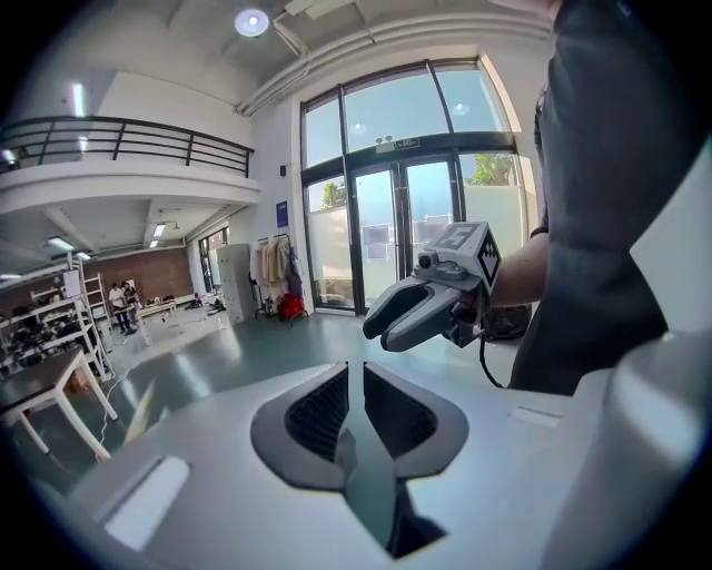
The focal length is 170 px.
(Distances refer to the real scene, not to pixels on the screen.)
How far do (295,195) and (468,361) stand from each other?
3.28m

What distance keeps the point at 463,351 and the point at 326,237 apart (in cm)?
252.6

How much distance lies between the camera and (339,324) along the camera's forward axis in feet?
8.19

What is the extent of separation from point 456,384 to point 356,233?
225.0 centimetres

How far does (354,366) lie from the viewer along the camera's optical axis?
156.9cm

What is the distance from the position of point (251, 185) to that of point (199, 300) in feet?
15.74

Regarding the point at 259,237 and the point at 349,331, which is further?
the point at 259,237

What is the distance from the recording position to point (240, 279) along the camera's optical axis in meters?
3.03

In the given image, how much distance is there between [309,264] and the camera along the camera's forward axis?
294.9 cm

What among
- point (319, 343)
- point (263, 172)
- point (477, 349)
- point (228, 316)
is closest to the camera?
point (477, 349)

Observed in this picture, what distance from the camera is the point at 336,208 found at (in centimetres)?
258.1

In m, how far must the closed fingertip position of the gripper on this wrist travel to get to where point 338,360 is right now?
1.78

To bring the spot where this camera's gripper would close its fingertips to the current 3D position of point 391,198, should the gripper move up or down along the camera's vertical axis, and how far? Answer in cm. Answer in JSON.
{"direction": "up", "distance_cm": 121.2}

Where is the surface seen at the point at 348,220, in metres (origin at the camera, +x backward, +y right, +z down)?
(-2.461, -0.113, -0.912)

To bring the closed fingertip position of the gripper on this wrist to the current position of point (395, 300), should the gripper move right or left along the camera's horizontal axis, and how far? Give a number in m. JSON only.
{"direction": "right", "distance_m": 0.041}

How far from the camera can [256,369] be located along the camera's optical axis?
5.044 ft

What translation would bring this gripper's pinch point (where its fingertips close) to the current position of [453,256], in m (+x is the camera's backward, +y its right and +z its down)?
(-0.071, 0.106, -0.082)

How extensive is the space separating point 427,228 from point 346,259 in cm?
131.4

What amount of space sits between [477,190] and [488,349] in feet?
6.29

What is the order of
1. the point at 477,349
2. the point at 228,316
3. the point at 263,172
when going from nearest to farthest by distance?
the point at 477,349 → the point at 263,172 → the point at 228,316

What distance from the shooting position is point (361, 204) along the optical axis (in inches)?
94.28

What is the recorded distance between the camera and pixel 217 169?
7.007ft

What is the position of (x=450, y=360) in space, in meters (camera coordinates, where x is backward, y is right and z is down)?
(-1.450, 0.929, 0.786)

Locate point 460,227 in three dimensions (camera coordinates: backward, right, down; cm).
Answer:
(-19.8, 13.9, -7.1)

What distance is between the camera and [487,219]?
176.1 centimetres

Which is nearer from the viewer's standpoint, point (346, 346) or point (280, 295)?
point (346, 346)

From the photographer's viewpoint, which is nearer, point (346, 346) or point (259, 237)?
point (346, 346)
